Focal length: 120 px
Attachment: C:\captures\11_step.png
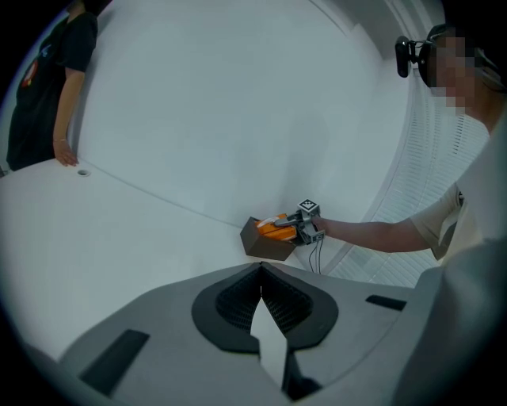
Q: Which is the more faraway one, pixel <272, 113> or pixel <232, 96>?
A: pixel <272, 113>
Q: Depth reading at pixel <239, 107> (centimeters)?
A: 38.3 centimetres
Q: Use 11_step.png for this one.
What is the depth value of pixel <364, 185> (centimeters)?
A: 56.6 centimetres
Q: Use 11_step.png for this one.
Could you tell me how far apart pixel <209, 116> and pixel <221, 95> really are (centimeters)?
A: 9.3 centimetres
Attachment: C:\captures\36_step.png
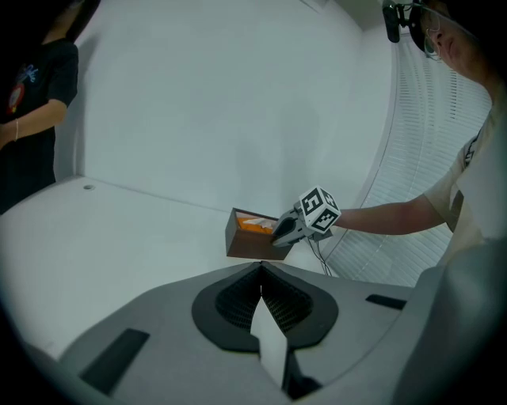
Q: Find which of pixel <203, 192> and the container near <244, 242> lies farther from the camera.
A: pixel <203, 192>
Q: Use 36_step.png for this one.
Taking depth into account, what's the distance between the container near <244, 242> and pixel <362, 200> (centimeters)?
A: 70.3 centimetres
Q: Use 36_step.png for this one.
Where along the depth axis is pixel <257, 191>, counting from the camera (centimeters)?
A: 58.0 centimetres
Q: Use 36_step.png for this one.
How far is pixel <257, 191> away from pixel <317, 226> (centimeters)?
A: 37.9 centimetres
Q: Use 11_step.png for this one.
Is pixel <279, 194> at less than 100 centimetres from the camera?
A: yes
